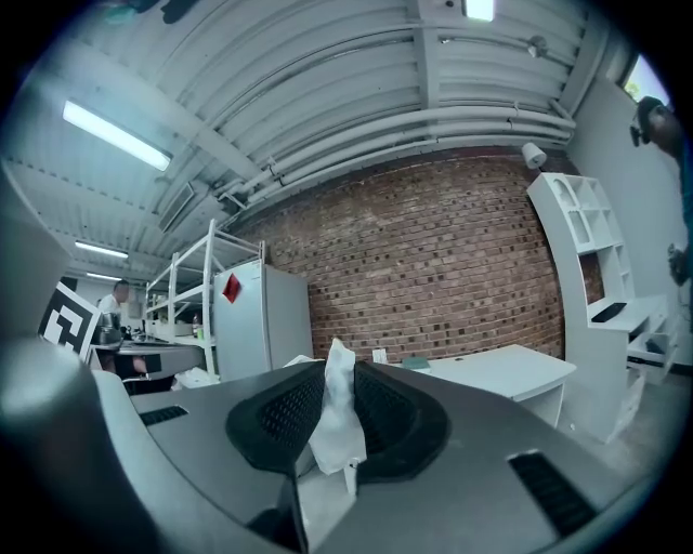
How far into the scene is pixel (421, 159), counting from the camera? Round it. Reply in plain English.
Looks like 127 cm.
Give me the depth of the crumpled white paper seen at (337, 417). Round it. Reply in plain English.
Roughly 9 cm.
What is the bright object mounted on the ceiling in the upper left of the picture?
It is a fluorescent light fixture.
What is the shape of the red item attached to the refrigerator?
The red item is diamond-shaped.
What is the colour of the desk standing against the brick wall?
The desk is white.
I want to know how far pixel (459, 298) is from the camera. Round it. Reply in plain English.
The camera is 103 cm from pixel (459, 298).
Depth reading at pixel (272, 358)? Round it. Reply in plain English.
82 cm, roughly.
